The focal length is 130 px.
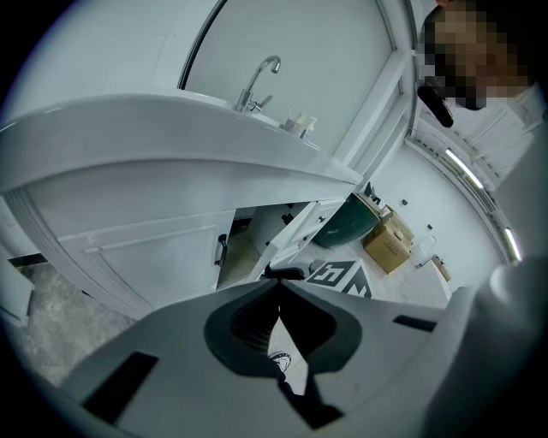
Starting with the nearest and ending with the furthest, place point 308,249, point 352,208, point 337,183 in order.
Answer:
1. point 337,183
2. point 352,208
3. point 308,249

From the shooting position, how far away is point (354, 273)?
5.03 inches

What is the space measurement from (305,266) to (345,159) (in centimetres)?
157.0

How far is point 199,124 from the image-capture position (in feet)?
0.262

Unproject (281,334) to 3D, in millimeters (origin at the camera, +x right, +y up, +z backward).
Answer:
(22, -702, -625)

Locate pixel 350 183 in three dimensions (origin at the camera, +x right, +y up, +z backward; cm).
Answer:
(31.9, 15.1, -51.5)

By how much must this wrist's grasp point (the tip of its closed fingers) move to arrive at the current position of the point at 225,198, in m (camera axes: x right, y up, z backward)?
(-0.087, 0.084, -0.079)

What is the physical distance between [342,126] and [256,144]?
154.2cm

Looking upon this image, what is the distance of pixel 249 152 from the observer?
0.130 metres

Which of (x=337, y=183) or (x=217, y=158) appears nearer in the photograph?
(x=217, y=158)

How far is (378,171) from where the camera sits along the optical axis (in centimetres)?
272.0

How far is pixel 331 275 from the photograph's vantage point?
143mm

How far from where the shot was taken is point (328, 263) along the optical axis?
7.18 inches

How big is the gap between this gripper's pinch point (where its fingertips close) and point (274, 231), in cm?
47.4

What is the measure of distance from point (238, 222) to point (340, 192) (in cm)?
65.0

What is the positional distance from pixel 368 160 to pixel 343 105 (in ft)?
4.669

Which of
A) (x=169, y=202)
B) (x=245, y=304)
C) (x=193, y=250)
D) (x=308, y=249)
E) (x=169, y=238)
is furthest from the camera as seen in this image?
(x=308, y=249)

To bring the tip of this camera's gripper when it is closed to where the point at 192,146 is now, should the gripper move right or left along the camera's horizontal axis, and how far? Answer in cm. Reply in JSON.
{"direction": "left", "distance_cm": 7.9}

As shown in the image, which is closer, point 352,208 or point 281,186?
point 281,186

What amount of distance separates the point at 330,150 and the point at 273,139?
1531 millimetres

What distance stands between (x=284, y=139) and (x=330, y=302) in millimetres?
168

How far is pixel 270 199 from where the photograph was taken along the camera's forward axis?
262 mm

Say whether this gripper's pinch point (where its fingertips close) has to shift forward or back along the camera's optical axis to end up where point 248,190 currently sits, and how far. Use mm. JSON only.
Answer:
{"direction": "forward", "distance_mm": 96}

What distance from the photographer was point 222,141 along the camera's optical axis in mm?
103

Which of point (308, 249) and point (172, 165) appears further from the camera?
point (308, 249)

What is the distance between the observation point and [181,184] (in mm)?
129

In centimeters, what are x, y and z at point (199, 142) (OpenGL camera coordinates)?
(-6.6, 6.4, -9.0)
